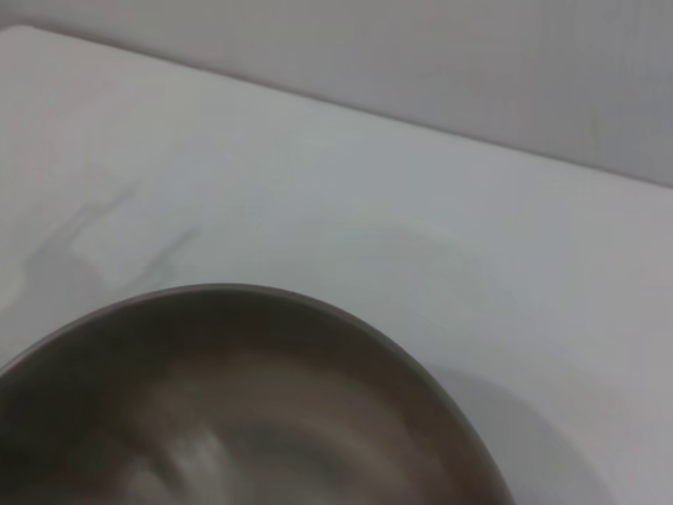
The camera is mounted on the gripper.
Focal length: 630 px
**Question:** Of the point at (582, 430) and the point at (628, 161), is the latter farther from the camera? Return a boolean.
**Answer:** True

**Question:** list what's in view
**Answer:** dark round object, white surface, grey wall

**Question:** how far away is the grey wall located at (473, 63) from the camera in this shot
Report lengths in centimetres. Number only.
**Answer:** 34.3

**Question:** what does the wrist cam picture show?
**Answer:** A dark brown, round, shiny object, partly out of frame, on a white surface with a plain grey wall behind it.

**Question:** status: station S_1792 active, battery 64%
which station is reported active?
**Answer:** S_1792

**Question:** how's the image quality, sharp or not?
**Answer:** It's soft and a bit blurry, with little fine detail.

